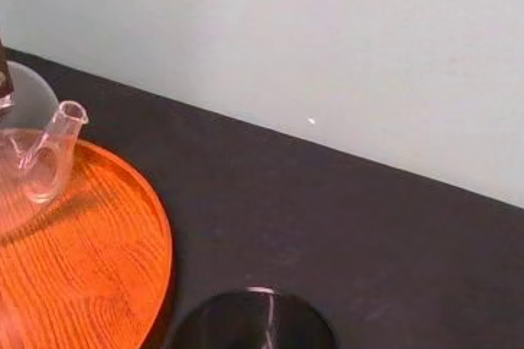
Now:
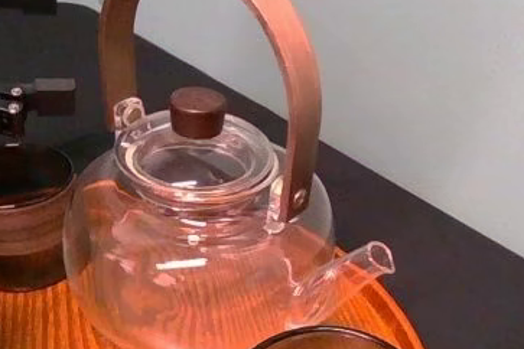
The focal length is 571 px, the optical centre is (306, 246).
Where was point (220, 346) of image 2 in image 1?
out of view
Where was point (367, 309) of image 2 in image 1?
[122, 185]
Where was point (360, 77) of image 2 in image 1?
[101, 4]
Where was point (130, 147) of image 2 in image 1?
out of view
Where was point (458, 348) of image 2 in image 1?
[202, 198]
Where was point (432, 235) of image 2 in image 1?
[187, 126]
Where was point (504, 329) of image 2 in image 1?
[242, 178]
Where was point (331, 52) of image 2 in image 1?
out of view
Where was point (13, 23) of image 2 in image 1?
out of view
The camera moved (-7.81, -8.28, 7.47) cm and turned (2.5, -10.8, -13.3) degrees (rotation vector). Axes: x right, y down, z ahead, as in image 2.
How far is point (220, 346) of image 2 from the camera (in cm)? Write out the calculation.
In image 1: out of view, so can't triangulate
Depth by eye ~ 27.8 cm
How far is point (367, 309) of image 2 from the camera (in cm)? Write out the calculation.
In image 1: (122, 185)
Lens distortion: small
Without the rotation = (122, 185) rotated by (-2.5, 10.8, 13.3) degrees = (250, 185)
Parallax in y = 185 - 309 = -124 px
Pixels from centre = 185 - 246 = -61 px
Depth = (focal length * move down - pixels from centre * move ahead) / parallax = (571 * (-8.28) - (-61) * 7.47) / (-124) = (-4727.88 - (-455.67)) / (-124) = -4272.21 / (-124) = 34.5 cm
